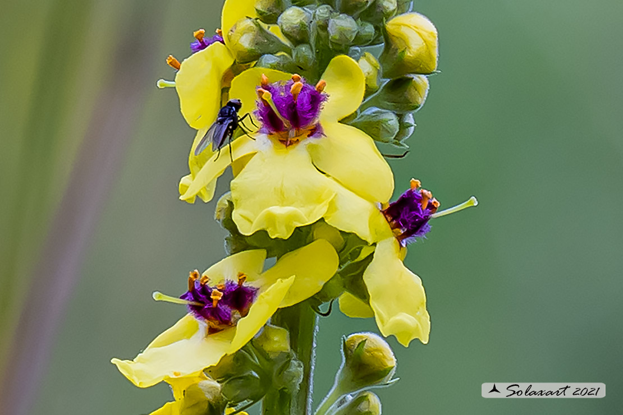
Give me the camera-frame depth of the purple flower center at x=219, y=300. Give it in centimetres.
9.5
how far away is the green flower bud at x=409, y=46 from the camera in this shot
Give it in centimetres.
10.0
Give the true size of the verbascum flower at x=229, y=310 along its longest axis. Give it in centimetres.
2.1
